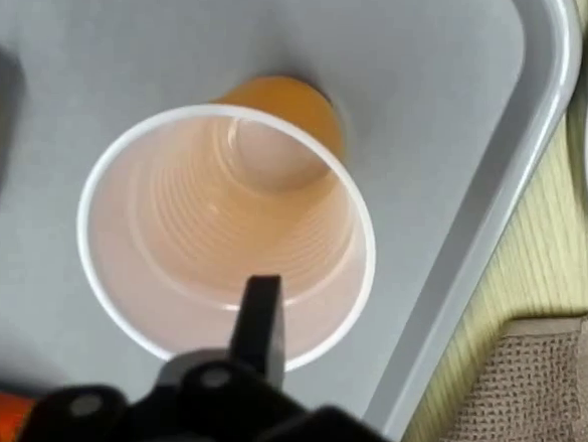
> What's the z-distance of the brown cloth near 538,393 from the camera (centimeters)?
35.6
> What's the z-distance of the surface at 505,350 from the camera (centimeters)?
35.7
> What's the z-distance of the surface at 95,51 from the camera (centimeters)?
33.1
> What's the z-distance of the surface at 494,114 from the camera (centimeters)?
32.1
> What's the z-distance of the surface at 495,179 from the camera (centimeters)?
32.2
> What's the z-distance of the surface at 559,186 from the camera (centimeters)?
33.4
